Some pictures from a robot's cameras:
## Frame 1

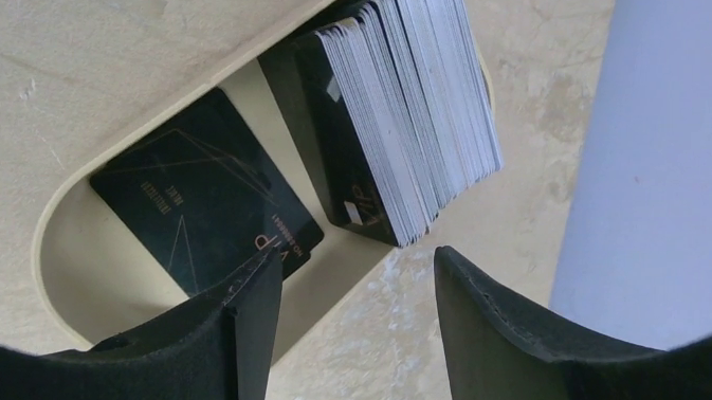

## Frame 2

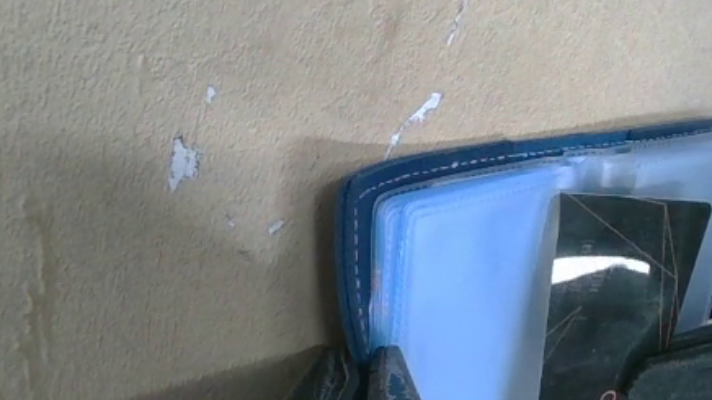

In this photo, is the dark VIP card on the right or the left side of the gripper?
right
